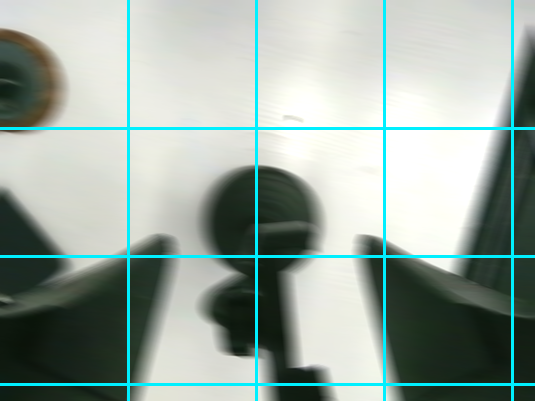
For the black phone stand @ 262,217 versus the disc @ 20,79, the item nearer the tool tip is the black phone stand.
